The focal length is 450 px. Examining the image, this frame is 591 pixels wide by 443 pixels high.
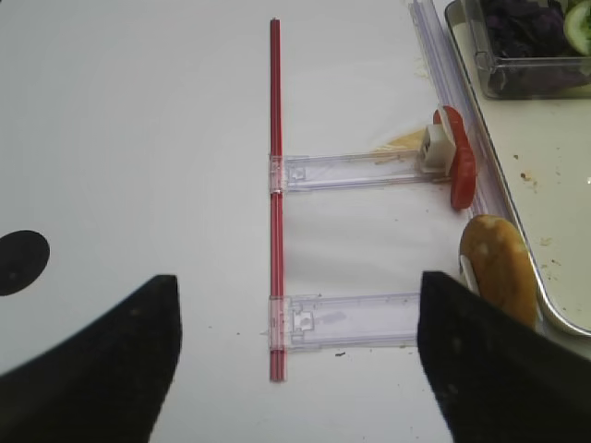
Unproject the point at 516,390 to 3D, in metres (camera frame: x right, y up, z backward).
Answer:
(0.035, -0.030, -0.072)

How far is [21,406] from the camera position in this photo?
2.42 inches

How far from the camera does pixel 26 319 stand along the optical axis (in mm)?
353

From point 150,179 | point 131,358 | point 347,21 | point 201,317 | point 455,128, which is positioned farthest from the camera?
point 347,21

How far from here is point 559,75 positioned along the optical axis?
16.20 inches

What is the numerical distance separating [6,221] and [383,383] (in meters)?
0.347

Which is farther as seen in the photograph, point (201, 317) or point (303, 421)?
point (201, 317)

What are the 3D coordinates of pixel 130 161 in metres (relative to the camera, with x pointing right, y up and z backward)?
(-0.158, 0.038, -0.433)

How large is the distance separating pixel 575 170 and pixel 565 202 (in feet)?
0.120

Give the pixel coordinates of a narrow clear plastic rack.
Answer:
(360, 170)

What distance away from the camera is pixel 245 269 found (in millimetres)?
361

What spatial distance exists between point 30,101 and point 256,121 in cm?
25.1

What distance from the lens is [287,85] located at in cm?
47.3

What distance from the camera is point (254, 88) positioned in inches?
18.71

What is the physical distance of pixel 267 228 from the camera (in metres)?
0.381

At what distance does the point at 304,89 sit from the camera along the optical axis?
1.538ft

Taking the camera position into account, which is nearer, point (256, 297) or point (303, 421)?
point (303, 421)

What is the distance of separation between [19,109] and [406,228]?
0.417 m
